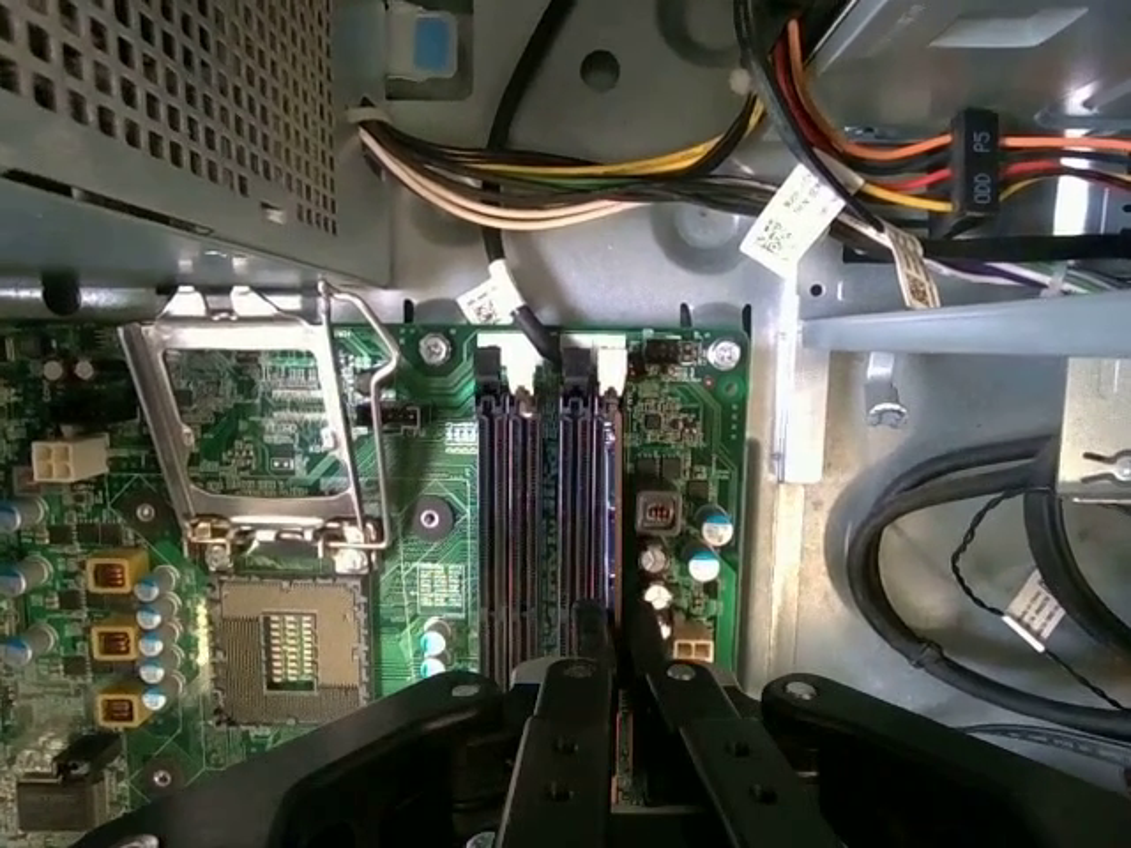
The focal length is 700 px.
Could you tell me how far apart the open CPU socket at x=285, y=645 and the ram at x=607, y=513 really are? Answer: 0.095 m
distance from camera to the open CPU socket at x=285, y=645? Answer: 0.185 m
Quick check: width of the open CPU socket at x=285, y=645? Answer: 0.040 m
